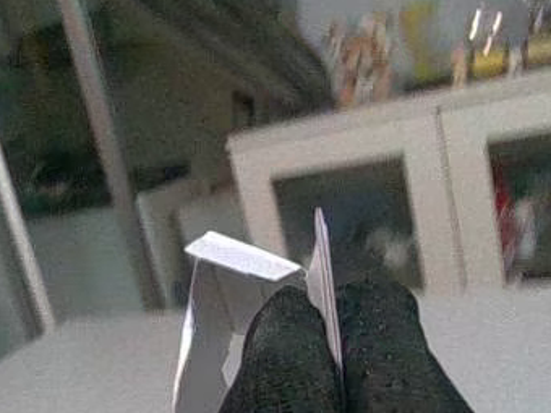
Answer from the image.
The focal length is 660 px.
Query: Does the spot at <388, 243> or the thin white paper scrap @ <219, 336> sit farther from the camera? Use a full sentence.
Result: Looking at the spot at <388, 243> and the thin white paper scrap @ <219, 336>, the one further back is the spot at <388, 243>.
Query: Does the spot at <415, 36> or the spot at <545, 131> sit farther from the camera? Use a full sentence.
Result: Looking at the spot at <415, 36> and the spot at <545, 131>, the one further back is the spot at <415, 36>.
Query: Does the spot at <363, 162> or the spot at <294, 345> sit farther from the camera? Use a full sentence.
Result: Looking at the spot at <363, 162> and the spot at <294, 345>, the one further back is the spot at <363, 162>.
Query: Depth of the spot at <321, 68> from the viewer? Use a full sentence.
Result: The camera is separated from the spot at <321, 68> by 53.4 inches.
